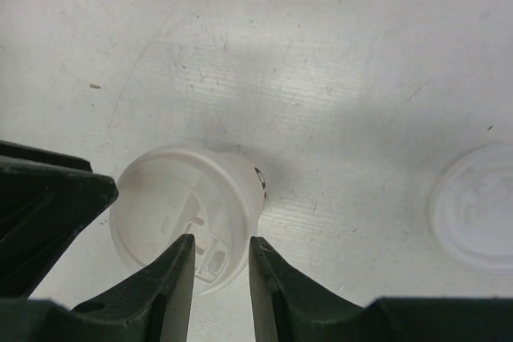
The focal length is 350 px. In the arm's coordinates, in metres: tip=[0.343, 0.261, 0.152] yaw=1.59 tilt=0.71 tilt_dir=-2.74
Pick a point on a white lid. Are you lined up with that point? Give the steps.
White lid: pixel (472, 196)
Going straight down, the gripper lands at: (240, 223)
Error right in the image ≈ 0.136 m
Error up in the image ≈ 0.002 m
Image right, in the arm's axes = (cos(yaw), sin(yaw)) = (cos(1.59), sin(1.59)) = (-0.019, 1.000)
Image up, in the arm's axes = (-sin(yaw), cos(yaw)) = (-1.000, -0.019)
Move = error right × image right + error up × image up = 0.136 × (-0.019, 1.000) + 0.002 × (-1.000, -0.019) = (-0.005, 0.136) m
Goal = tip + move = (0.343, 0.261) + (-0.005, 0.136) = (0.338, 0.397) m
Distance to move = √((-0.005)² + 0.136²) = 0.136 m
Lined up (within 0.02 m)? 0.136 ≥ 0.02, so no
